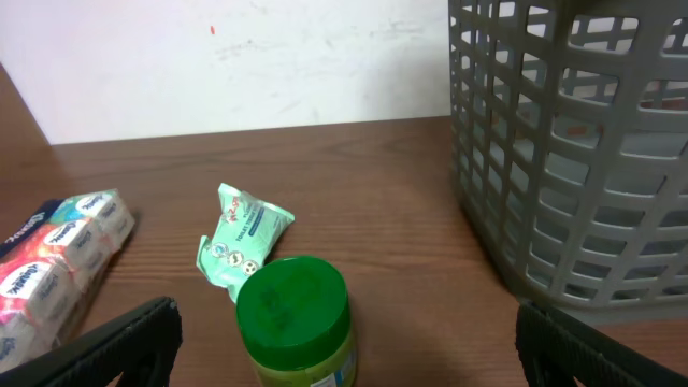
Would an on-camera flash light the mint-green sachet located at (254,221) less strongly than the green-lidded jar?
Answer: yes
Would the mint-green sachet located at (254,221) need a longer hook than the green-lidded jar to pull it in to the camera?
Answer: yes
